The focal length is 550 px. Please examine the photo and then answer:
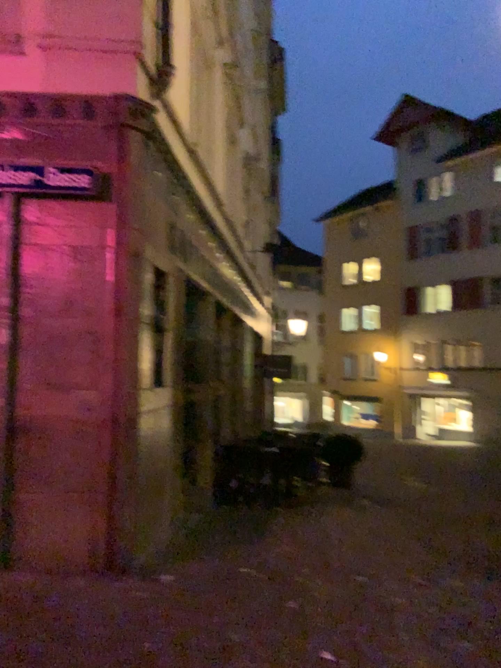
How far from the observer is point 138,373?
404 cm

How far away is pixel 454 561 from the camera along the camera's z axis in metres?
4.14

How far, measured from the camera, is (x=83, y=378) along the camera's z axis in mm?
3996

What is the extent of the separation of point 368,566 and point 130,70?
4.14 m

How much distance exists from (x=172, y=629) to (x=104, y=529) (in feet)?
4.00

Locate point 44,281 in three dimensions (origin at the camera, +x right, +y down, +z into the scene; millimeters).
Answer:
(-1477, -324, 3998)

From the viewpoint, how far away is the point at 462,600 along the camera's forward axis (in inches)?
143

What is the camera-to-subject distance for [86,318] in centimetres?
403

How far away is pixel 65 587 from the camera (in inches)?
137

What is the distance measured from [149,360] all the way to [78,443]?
77 centimetres

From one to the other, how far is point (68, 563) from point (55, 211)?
247 centimetres

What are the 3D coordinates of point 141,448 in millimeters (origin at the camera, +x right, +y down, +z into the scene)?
(-787, 885, 4023)

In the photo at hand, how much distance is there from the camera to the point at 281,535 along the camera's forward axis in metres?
4.61

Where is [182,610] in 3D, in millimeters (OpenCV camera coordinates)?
(-384, 1633, 3193)

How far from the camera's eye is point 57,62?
4.18 m

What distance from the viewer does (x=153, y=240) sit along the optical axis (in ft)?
13.9

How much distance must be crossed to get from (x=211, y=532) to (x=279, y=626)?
1.65m

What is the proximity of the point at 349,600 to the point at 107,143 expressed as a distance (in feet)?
11.8
